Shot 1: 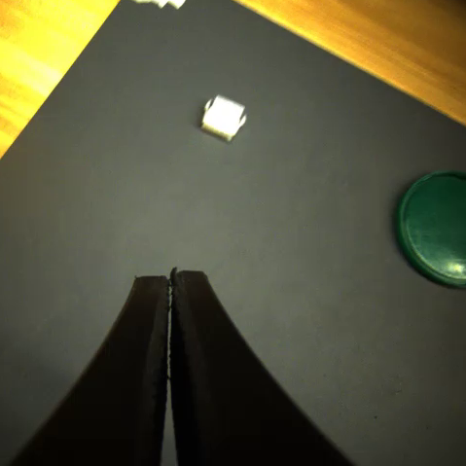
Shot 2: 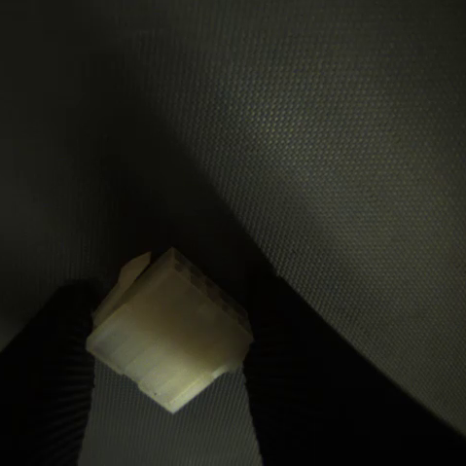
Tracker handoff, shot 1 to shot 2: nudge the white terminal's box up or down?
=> down
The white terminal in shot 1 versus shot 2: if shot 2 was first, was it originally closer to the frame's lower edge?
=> yes
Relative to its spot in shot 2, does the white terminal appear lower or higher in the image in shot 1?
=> higher
